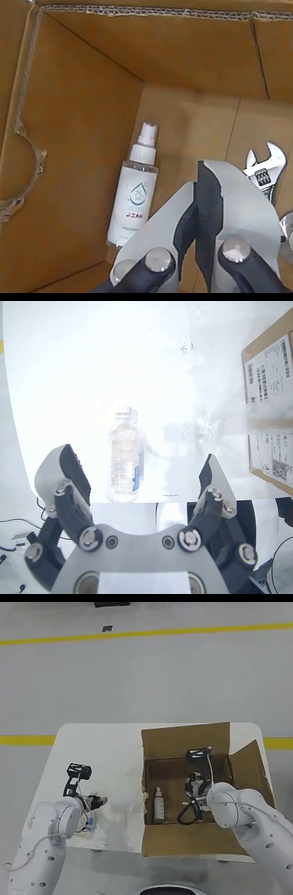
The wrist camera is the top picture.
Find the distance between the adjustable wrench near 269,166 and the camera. 26.9 centimeters
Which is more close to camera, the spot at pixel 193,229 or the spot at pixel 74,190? the spot at pixel 193,229
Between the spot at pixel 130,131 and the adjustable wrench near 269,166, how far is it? 16.2 centimeters
